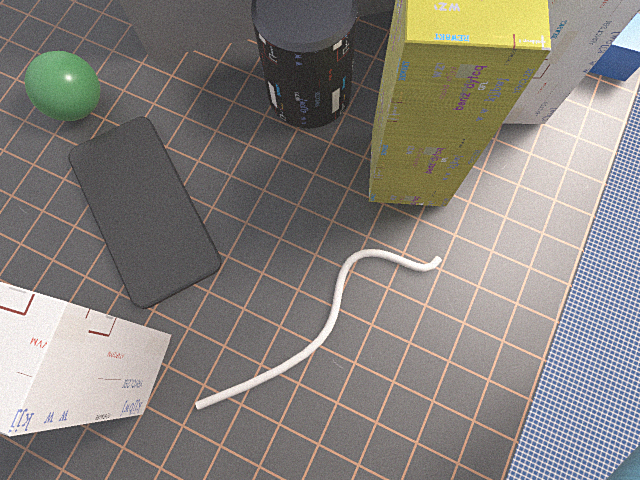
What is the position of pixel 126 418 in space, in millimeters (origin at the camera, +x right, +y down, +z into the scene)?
(-145, 133, 365)

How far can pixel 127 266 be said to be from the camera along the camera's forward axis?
390 millimetres

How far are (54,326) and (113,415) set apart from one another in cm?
11.6

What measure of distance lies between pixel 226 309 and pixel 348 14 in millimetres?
235

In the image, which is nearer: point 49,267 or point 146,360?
point 146,360

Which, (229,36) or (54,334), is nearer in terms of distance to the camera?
(54,334)

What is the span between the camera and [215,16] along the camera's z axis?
16.64 inches

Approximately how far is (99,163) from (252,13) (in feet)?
0.607

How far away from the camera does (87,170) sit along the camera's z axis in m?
0.414

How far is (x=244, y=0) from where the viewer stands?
413mm

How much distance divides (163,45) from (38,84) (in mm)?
111

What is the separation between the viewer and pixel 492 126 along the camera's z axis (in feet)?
0.924

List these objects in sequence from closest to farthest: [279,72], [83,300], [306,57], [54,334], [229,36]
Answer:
[54,334] < [306,57] < [279,72] < [83,300] < [229,36]

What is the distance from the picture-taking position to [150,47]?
439mm

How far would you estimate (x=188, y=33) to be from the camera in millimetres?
434

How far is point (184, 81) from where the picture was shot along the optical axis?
44.7 cm

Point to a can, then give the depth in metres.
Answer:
[306,57], 0.334 metres

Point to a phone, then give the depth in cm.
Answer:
(144, 212), 40.3 cm

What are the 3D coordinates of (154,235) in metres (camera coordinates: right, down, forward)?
(-0.134, -0.004, 0.397)
